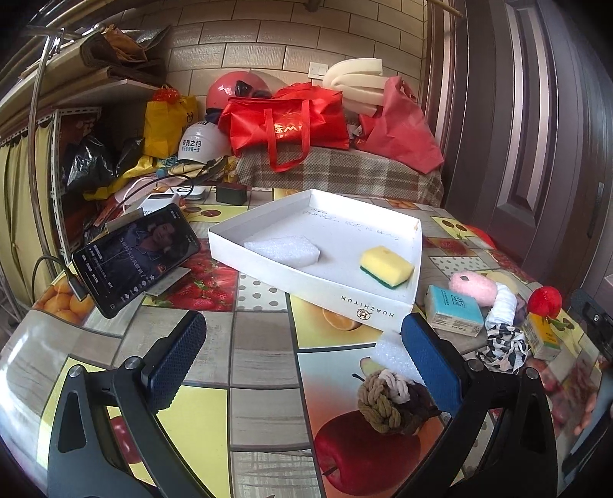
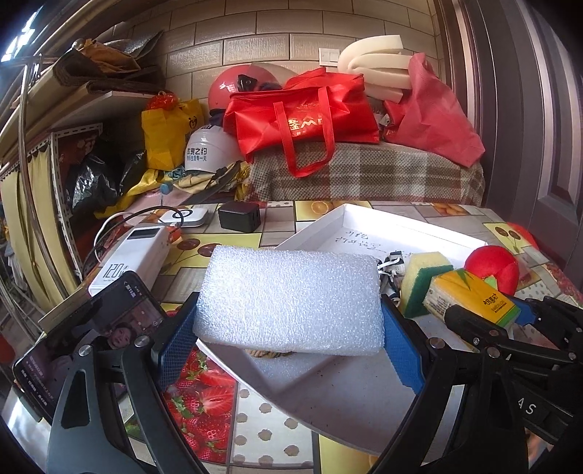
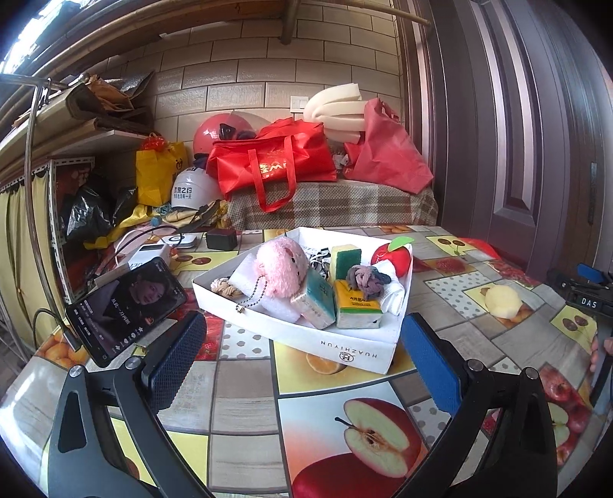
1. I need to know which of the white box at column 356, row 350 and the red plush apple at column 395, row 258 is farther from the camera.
red plush apple
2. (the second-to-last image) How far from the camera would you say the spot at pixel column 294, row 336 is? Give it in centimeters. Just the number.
9.0
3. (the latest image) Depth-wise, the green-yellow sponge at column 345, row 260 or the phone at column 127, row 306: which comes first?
phone
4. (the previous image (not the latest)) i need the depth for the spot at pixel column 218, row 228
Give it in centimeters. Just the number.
38.6
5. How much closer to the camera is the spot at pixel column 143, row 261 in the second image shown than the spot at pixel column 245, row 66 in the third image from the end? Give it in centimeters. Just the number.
56.5
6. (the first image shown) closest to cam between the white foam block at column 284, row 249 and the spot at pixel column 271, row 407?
spot at pixel column 271, row 407
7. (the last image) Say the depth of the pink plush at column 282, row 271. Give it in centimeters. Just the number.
23.5
